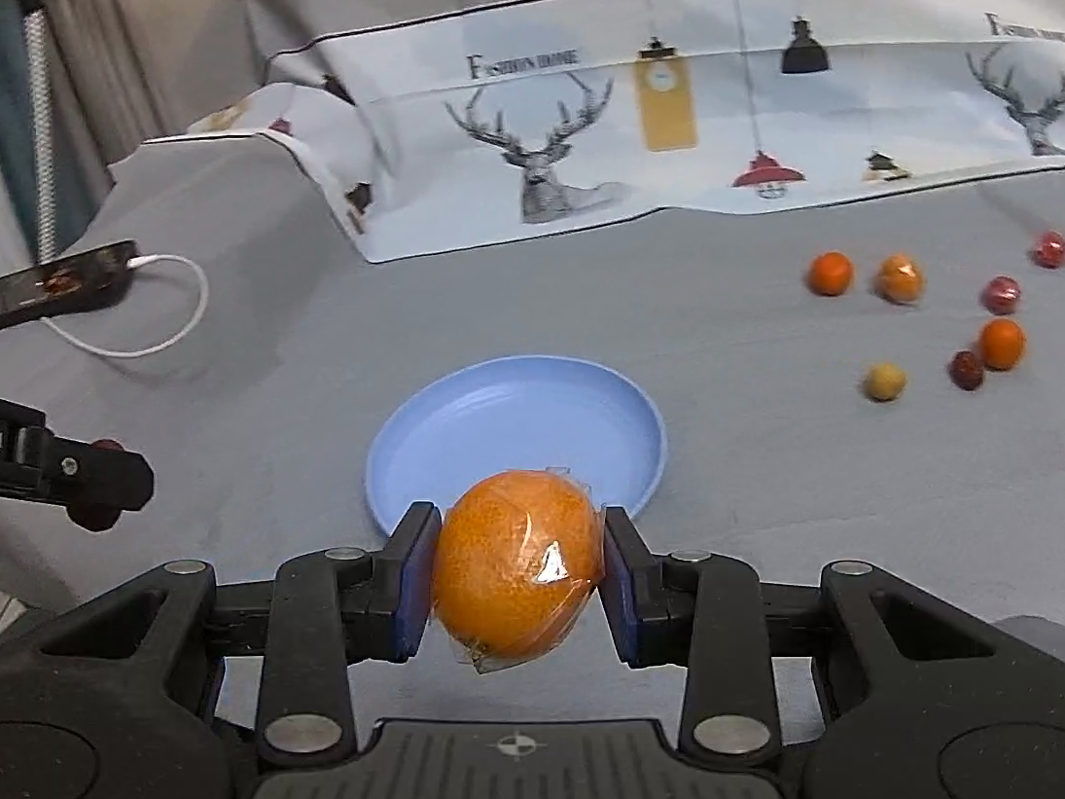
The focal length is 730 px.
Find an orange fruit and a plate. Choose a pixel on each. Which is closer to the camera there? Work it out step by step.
Orange fruit: at (517, 553), depth ≈ 12.2 cm
Plate: at (577, 417), depth ≈ 51.0 cm
Depths: 12.2 < 51.0
Closer: orange fruit
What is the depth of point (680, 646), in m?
0.093
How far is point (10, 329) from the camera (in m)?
0.450
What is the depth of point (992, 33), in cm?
64.2
